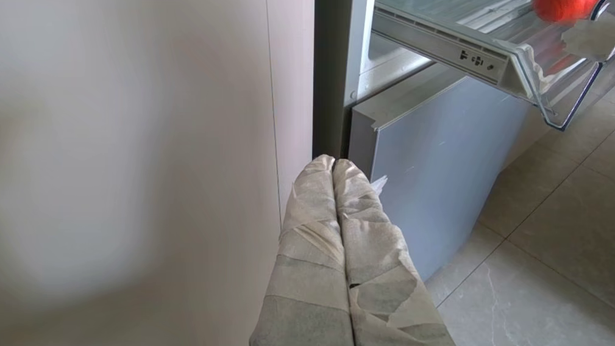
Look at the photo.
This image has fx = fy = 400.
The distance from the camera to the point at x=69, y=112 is 32.5 centimetres.
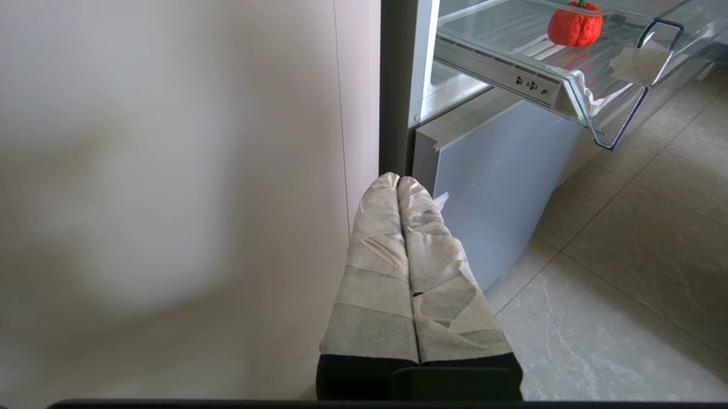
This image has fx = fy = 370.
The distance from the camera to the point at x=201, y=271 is 46.4 centimetres.
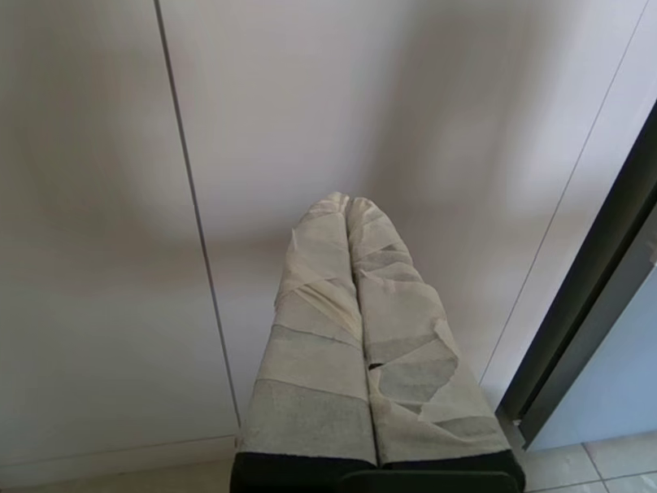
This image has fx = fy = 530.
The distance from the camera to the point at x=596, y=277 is 81.9 centimetres.
